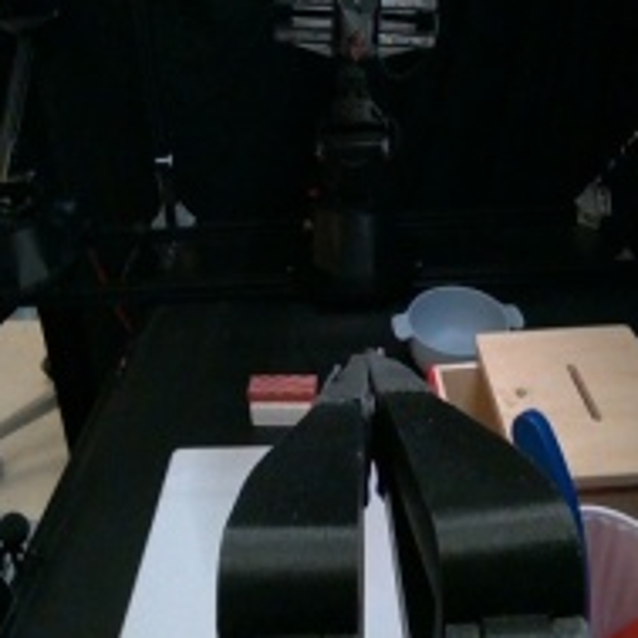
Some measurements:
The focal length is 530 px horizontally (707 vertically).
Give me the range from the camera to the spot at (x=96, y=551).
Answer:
464 millimeters.
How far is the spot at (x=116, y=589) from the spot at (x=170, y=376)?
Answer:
224 millimeters.
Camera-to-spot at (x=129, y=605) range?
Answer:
427 millimeters.
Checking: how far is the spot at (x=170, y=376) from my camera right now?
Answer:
630 millimeters.
